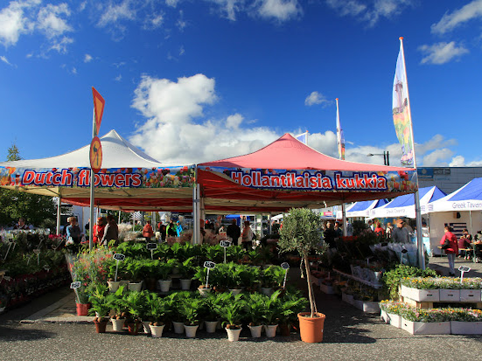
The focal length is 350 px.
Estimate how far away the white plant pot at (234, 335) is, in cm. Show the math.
Edges: (225, 329), (241, 329)
Physical size ≈ 22.2 cm
Size in pixels = 241 − 225 = 16 px
Depth = focal length × physical size ÷ size in pixels = 350 × 22.2 ÷ 16 = 485.6 cm
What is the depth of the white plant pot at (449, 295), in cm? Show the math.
Edges: (439, 295), (459, 295)
Physical size ≈ 31.3 cm
Size in pixels = 459 − 439 = 20 px
Depth = focal length × physical size ÷ size in pixels = 350 × 31.3 ÷ 20 = 547.8 cm
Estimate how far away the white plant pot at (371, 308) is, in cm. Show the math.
Edges: (362, 308), (380, 308)
Physical size ≈ 31.9 cm
Size in pixels = 380 − 362 = 18 px
Depth = focal length × physical size ÷ size in pixels = 350 × 31.9 ÷ 18 = 620.3 cm
